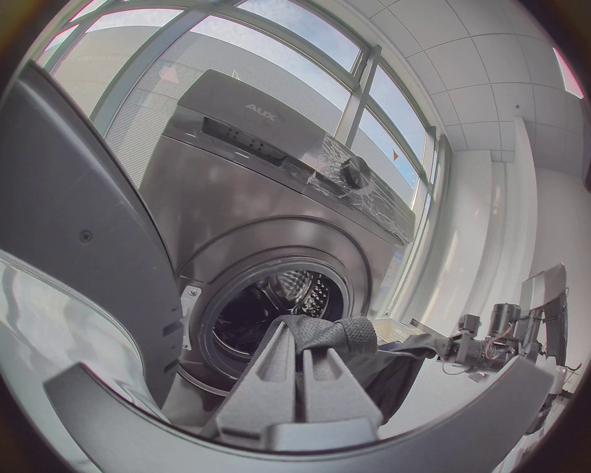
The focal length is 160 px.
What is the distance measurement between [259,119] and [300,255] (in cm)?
21.2

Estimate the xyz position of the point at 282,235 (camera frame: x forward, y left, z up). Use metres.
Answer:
(0.243, 0.020, 0.002)

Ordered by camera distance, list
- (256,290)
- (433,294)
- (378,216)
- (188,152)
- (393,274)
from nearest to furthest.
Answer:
1. (188,152)
2. (378,216)
3. (393,274)
4. (256,290)
5. (433,294)

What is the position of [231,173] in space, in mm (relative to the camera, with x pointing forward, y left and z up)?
(185, 81, 80)

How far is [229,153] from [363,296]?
0.40 m

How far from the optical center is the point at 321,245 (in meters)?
0.28

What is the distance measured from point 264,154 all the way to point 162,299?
0.676 feet

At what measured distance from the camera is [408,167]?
1.58 meters

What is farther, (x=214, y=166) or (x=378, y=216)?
(x=378, y=216)

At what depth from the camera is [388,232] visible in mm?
336

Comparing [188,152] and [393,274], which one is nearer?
[188,152]

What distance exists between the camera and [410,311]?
174.5 cm

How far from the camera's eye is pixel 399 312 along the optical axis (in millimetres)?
1752

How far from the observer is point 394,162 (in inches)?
56.70

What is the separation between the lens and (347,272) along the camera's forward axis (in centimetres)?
32.2

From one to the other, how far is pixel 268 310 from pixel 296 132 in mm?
600

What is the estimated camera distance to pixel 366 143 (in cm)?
120.0

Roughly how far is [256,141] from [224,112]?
0.06 metres

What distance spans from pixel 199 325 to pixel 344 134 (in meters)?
1.29

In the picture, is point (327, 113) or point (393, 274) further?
point (327, 113)

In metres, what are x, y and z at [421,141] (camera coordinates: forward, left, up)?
(1.644, -1.761, 1.328)

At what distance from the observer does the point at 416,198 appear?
5.693ft

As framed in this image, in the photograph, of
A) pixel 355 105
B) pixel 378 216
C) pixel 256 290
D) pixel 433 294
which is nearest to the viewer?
pixel 378 216
